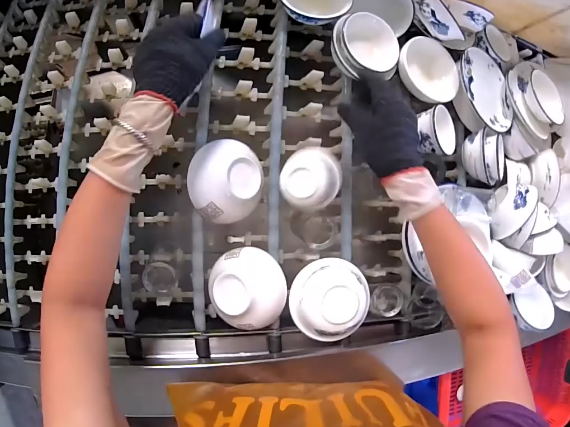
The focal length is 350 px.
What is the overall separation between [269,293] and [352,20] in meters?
0.39

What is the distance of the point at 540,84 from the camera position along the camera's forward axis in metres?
0.47

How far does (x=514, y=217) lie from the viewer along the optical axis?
439 mm

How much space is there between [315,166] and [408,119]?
0.12 metres

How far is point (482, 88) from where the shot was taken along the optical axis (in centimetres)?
48.5

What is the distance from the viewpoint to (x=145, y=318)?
0.97 metres

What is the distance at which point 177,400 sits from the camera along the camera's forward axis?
28.4cm

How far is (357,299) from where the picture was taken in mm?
429

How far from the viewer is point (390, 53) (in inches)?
17.98

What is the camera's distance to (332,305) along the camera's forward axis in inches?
16.53

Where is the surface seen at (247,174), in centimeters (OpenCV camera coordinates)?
(-4.7, -4.9, 42.9)

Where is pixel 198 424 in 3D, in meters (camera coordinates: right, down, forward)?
(-0.081, 0.173, 0.243)

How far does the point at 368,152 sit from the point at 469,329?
237 millimetres

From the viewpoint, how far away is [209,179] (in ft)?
1.36

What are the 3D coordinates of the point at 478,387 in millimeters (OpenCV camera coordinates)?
(180, 168, 260)

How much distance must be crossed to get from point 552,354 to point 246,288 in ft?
3.16
